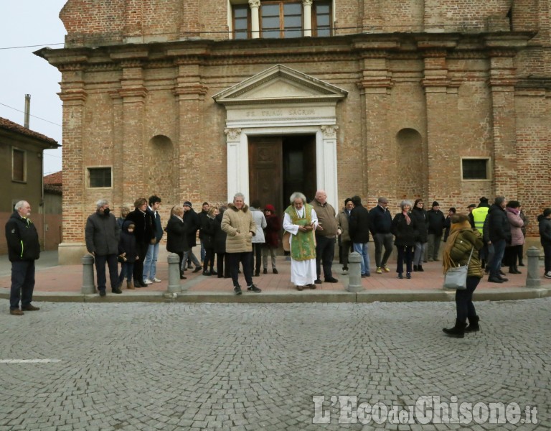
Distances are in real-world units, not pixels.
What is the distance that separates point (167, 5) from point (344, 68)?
6632 millimetres

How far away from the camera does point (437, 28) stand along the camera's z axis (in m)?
14.8

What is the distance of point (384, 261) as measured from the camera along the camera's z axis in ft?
37.6

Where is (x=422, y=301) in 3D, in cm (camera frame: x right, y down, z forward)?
(276, 161, 823)

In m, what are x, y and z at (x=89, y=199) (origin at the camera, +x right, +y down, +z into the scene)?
(-6.60, -0.57, 15.59)

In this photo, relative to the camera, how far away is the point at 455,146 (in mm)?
14742

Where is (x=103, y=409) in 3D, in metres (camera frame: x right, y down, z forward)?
(-1.38, 1.56, 3.53)

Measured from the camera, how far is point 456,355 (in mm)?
4809

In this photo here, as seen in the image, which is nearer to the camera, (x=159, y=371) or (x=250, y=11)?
(x=159, y=371)

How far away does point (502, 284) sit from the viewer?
9430mm

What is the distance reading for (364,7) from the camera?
1483 cm

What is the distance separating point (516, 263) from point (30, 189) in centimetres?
2401

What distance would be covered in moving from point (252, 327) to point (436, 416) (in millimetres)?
3251

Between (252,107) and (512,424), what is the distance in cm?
1298

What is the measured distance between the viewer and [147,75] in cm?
1548

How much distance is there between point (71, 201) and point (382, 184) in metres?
10.8

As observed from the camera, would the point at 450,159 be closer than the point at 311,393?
No

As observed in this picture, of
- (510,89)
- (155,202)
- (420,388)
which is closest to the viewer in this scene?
(420,388)

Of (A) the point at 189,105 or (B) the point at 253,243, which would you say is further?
(A) the point at 189,105

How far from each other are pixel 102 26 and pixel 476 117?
13440 millimetres

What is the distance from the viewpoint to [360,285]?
8.49m

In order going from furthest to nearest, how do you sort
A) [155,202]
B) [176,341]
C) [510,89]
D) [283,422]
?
[510,89]
[155,202]
[176,341]
[283,422]

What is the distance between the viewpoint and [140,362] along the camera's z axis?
15.4 feet
